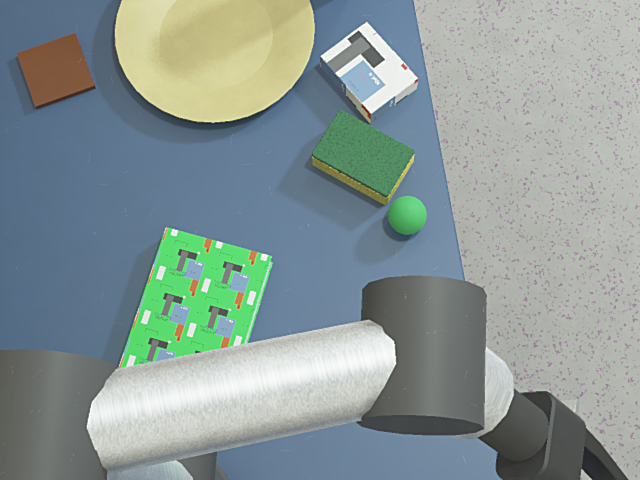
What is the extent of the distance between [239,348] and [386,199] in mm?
580

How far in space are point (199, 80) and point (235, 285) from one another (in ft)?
0.852

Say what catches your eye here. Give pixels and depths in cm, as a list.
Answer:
- box (368, 72): 146.8 cm
- sponge (363, 157): 143.4 cm

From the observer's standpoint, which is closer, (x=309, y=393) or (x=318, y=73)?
(x=309, y=393)

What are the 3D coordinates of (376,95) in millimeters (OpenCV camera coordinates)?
(64, -165, 1460)

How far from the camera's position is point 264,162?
146.9cm

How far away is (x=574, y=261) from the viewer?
94.93 inches

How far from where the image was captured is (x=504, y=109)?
250.3 centimetres

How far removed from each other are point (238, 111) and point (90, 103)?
0.580 feet

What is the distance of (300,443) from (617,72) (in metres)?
1.411

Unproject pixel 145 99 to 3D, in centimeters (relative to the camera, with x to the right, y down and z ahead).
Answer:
(-20.4, -16.4, 149.4)

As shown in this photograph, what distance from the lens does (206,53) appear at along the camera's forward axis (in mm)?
1506

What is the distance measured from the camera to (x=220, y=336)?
4.539 feet

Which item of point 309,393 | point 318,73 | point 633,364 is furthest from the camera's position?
point 633,364

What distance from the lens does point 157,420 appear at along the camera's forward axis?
0.840m

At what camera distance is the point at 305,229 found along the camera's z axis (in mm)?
1445

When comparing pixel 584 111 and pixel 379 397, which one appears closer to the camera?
pixel 379 397

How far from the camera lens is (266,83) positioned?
1485mm
